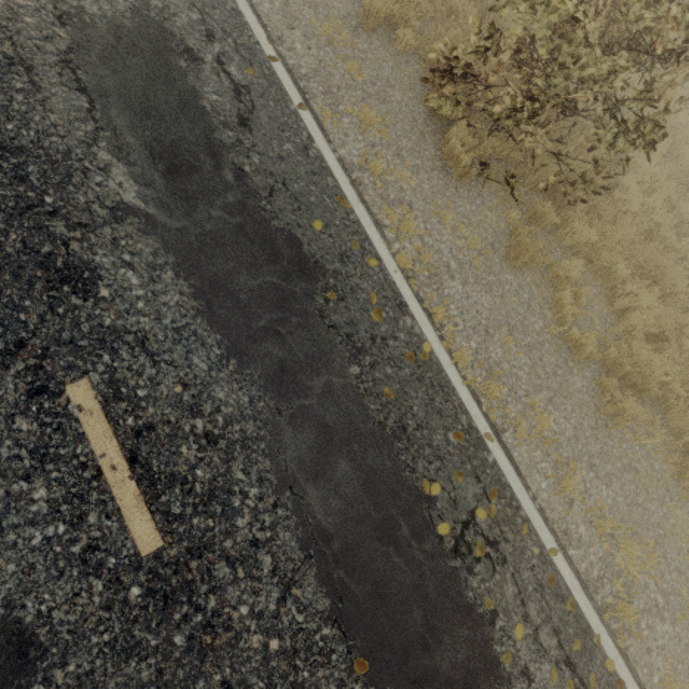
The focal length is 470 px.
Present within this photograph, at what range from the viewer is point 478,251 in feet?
22.2

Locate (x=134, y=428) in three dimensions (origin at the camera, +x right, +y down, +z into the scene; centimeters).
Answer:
(-177, 70, 400)

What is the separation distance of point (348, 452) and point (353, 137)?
4.26m

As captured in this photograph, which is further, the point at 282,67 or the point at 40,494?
the point at 282,67

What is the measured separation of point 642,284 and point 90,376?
832 centimetres

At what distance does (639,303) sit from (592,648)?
16.0 ft

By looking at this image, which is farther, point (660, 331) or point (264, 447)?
point (660, 331)

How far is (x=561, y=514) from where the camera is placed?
5.92m

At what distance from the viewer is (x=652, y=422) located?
714 centimetres

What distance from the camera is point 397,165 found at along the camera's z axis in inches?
260

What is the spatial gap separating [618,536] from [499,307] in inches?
129

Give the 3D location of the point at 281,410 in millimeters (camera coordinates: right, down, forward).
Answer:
(-617, 629, 4585)

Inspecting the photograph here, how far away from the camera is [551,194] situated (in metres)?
8.07

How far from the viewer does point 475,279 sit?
657 centimetres

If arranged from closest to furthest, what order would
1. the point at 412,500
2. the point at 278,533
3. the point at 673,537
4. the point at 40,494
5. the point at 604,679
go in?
the point at 40,494
the point at 278,533
the point at 412,500
the point at 604,679
the point at 673,537

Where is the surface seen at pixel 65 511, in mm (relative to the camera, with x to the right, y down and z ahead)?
(-2134, 1264, 3640)

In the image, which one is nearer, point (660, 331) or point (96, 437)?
point (96, 437)

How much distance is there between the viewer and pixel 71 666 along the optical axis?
341cm

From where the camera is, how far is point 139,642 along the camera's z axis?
142 inches

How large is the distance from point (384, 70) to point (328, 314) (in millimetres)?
4455

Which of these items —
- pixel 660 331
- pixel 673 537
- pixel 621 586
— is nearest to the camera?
pixel 621 586

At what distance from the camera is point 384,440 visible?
16.4ft

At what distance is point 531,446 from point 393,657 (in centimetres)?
298
